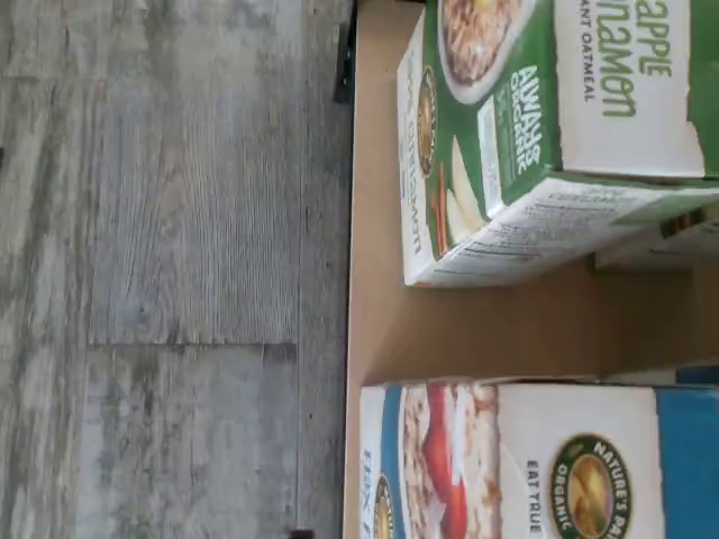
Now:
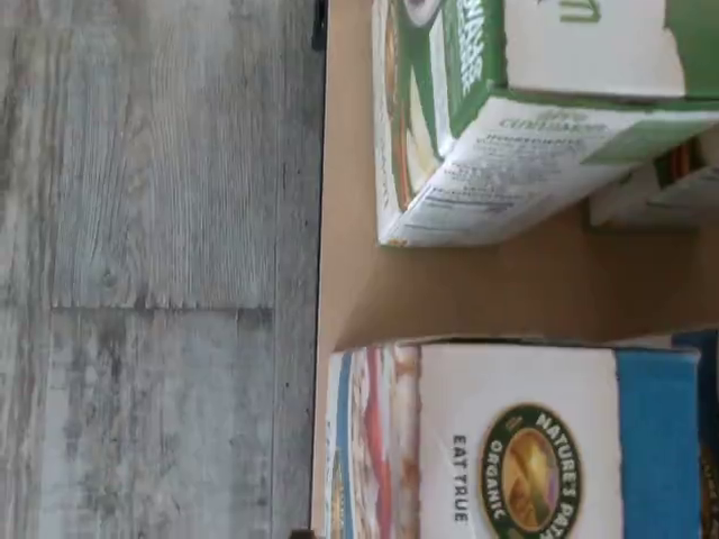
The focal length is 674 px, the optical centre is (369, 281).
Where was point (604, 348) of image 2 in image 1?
[645, 386]
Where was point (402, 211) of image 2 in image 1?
[437, 259]
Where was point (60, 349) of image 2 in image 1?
[95, 384]
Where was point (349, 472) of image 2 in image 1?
[402, 496]
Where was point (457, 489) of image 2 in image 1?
[532, 505]
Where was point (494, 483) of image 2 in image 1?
[562, 500]
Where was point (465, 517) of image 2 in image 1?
[539, 528]
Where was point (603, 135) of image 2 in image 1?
[634, 205]
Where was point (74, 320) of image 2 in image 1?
[109, 356]
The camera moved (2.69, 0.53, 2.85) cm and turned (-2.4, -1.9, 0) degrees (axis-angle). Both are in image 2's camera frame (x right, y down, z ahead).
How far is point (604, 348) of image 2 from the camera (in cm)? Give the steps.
Match in image 1: (645, 386)
Lens distortion: small
Corrected for the turn = (645, 386) rotated by (2.4, 1.9, 0) degrees = (670, 359)
Parallax in x = 670 − 604 = 66 px
Pixels from centre = 670 − 369 = 301 px
Depth = (focal length × move right − pixels from centre × move ahead) / parallax = (674 × 2.69 − 301 × 2.85) / 66 = (1813.06 − 857.85) / 66 = 955.21 / 66 = 14.5 cm
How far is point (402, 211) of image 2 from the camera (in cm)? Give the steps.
Match in image 1: (437, 259)
Lens distortion: small
Corrected for the turn = (437, 259) rotated by (2.4, 1.9, 0) degrees = (460, 231)
Parallax in x = 460 − 402 = 58 px
Pixels from centre = 460 − 369 = 91 px
Depth = (focal length × move right − pixels from centre × move ahead) / parallax = (674 × 2.69 − 91 × 2.85) / 58 = (1813.06 − 259.35) / 58 = 1553.71 / 58 = 26.8 cm
